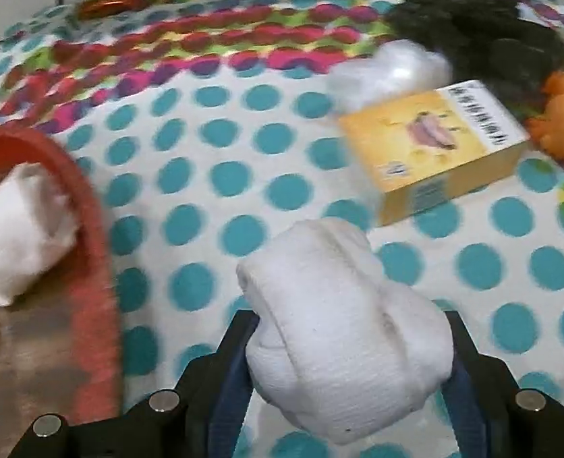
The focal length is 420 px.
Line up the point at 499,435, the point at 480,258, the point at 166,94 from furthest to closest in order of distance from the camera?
the point at 166,94, the point at 480,258, the point at 499,435

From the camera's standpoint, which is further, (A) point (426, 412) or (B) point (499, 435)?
(A) point (426, 412)

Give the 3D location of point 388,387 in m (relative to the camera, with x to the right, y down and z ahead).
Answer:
(0.023, 0.036, 0.086)

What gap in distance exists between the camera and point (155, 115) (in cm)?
26.5

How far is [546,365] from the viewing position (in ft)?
0.489

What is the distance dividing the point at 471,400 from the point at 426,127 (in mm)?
146

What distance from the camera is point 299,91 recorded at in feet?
0.844

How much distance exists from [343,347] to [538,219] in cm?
15.8

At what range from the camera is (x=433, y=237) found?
192mm

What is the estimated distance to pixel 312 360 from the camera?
0.088m

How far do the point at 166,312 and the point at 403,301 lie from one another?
0.426 ft

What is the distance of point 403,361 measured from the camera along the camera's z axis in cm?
8.7

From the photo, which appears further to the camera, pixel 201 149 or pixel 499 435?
pixel 201 149

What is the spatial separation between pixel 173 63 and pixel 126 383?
0.228 metres

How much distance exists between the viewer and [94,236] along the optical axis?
0.173m

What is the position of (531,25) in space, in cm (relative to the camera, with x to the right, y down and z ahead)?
(13.2, -11.2, 17.6)

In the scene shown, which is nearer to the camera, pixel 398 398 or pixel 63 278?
pixel 398 398

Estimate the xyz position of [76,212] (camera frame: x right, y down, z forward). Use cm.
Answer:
(-10.9, -0.8, 20.1)

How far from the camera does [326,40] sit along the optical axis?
0.284m

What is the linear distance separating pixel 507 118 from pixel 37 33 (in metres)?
0.417

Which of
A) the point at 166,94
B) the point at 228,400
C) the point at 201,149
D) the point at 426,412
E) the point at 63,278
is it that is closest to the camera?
the point at 228,400

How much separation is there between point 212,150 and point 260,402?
14.3cm

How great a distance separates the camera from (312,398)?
9.0cm
